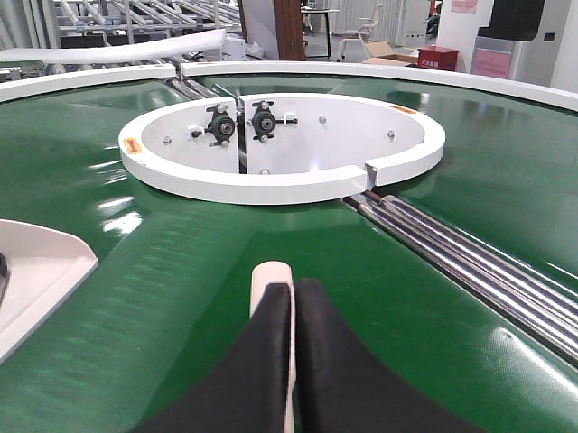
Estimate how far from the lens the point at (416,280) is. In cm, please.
The point at (416,280) sits about 51.0cm away.
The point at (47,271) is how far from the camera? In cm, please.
50.8cm or so.
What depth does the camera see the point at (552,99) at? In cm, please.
Around 127.5cm.
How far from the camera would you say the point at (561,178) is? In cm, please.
Estimated at 79.3cm.
